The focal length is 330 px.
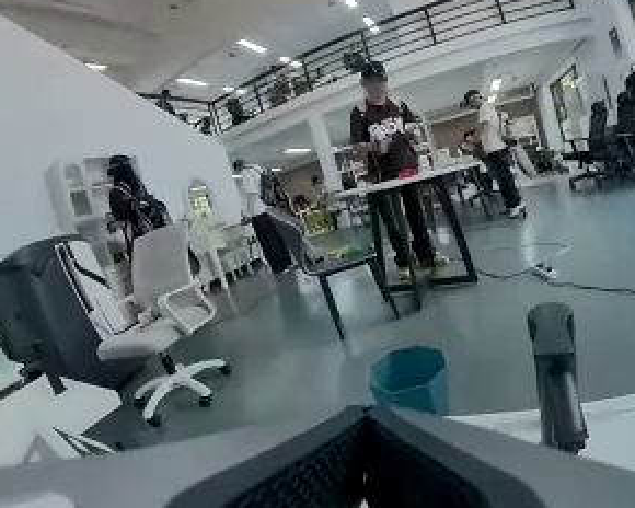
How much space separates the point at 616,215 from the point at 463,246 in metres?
1.608

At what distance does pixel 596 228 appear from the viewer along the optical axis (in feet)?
6.417

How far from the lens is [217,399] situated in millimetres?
1533

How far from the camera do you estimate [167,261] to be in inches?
66.73

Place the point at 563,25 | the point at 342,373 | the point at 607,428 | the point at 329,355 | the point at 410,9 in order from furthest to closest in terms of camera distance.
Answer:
the point at 410,9
the point at 563,25
the point at 329,355
the point at 342,373
the point at 607,428

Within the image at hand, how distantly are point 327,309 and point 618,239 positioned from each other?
6.745ft

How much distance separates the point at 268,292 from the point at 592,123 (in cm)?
447.3

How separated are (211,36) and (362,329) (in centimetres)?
735.8

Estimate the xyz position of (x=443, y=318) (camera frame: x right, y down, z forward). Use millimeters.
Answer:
(636, 336, 1590)

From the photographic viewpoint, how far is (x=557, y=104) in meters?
4.927

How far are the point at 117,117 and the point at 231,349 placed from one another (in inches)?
124.24

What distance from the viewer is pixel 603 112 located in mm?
3027

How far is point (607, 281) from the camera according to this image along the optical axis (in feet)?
4.181

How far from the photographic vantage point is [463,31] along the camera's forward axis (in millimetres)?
4513

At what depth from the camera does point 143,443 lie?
1.299 m

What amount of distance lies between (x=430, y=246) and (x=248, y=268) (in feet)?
10.808

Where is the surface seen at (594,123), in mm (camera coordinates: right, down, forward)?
(3484, -1675, 3147)

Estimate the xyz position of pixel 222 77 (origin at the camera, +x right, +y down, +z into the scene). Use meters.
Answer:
(-2.341, -4.123, 7.231)

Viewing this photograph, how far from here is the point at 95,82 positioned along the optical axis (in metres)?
3.269

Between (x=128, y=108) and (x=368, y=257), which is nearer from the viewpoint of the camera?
(x=368, y=257)

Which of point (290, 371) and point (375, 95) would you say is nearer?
point (290, 371)

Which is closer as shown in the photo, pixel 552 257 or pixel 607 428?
pixel 607 428

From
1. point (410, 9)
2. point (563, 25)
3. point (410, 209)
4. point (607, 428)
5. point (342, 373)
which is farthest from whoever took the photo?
point (410, 9)
